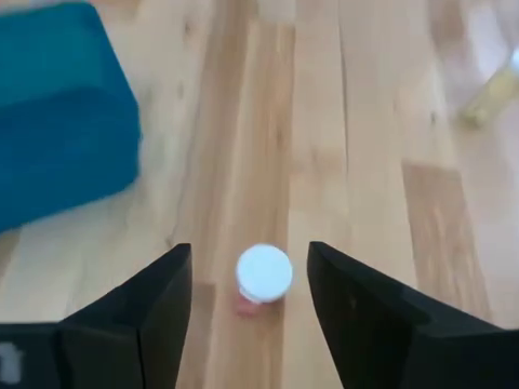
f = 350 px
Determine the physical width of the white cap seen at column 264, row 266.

about 1.1 inches

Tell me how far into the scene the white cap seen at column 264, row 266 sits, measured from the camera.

about 6.8 inches

